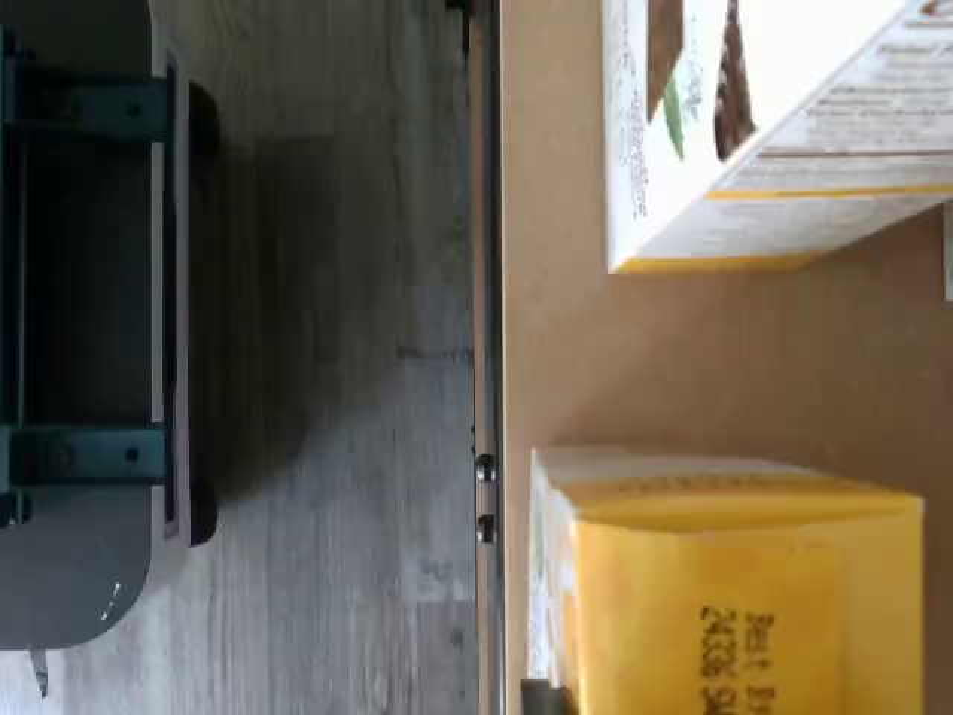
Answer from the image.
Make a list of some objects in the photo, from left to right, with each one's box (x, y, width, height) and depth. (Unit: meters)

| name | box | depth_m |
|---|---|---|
| dark gray cart | [0, 0, 217, 651] | 0.619 |
| white cardboard box | [603, 0, 350, 273] | 0.126 |

